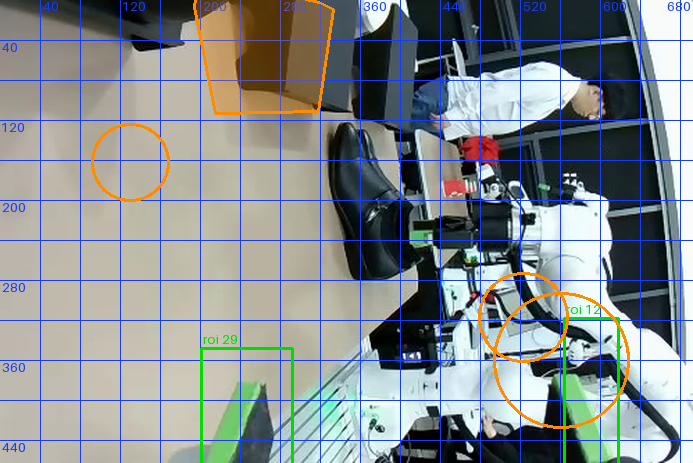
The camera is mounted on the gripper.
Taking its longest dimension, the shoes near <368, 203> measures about 0.268 m.
